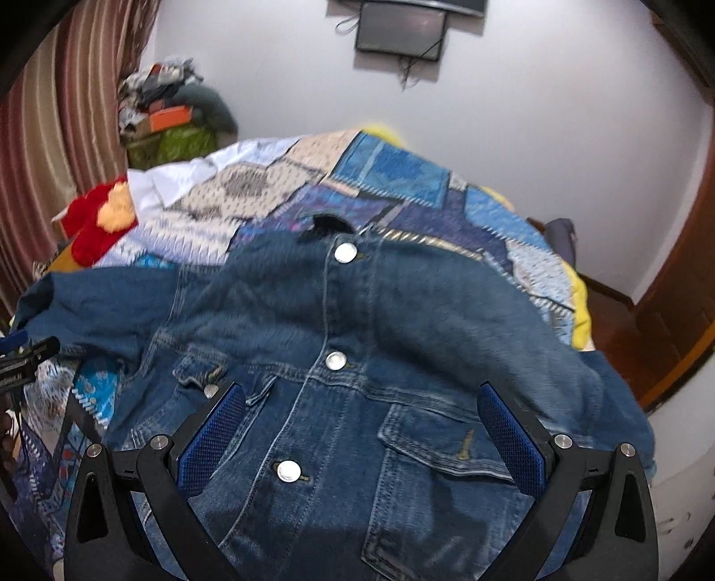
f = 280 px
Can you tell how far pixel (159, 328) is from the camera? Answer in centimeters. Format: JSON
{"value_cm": 27.4}
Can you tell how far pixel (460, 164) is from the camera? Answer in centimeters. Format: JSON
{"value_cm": 122.6}
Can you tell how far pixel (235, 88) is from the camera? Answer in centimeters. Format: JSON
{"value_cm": 111.6}
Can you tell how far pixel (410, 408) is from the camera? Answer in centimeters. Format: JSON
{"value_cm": 19.7}
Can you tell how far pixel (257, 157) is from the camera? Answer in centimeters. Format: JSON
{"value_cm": 56.1}
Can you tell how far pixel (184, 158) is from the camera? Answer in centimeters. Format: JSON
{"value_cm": 113.5}
